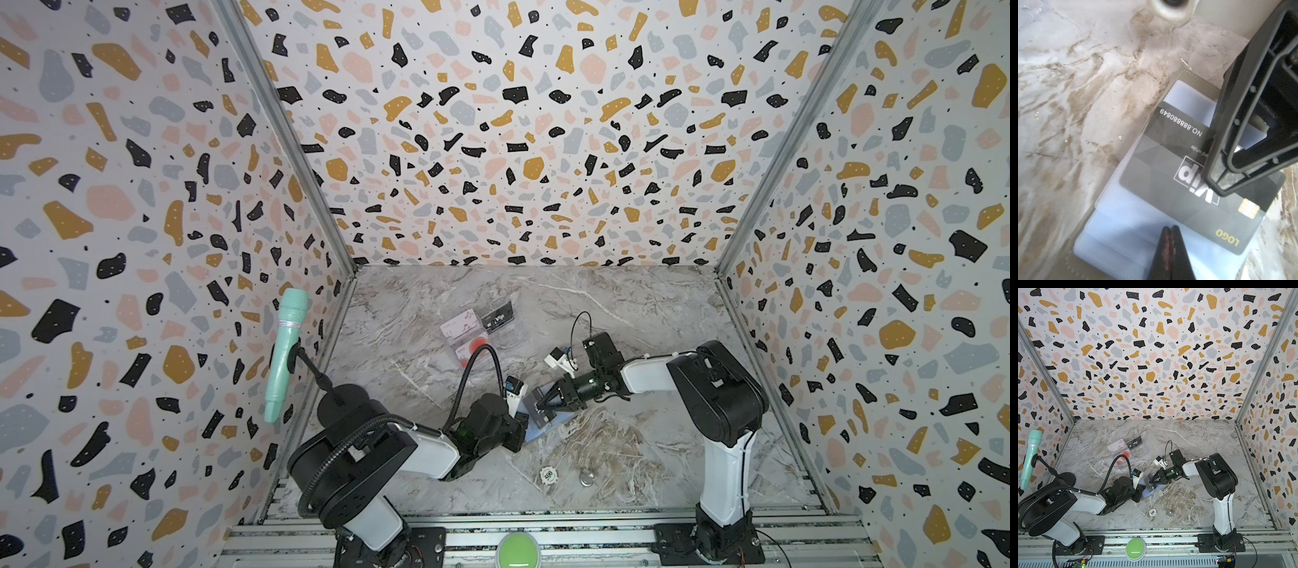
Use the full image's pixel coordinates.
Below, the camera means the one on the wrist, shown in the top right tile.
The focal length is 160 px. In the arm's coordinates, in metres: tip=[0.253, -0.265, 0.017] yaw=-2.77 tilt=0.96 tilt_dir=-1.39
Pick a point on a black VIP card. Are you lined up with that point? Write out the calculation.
Black VIP card: pixel (1167, 181)
Where the gripper would land, going straight down: (1167, 234)
Offset right in the picture ≈ -0.007 m
Offset up in the picture ≈ 0.025 m
Picture right, in the arm's axes = (cos(yaw), sin(yaw)) = (cos(-2.77), sin(-2.77)) = (-0.932, -0.363)
Picture up, in the arm's axes = (-sin(yaw), cos(yaw)) = (0.363, -0.932)
Move = offset right · picture right + offset up · picture up = -0.007 · (-0.932, -0.363) + 0.025 · (0.363, -0.932) = (0.016, -0.021) m
New position = tip + move = (0.253, -0.265) + (0.016, -0.021) = (0.269, -0.286) m
Length of the move = √(0.016² + (-0.021)²) = 0.026 m
Lined up (within 0.02 m)? 0.026 ≥ 0.02, so no
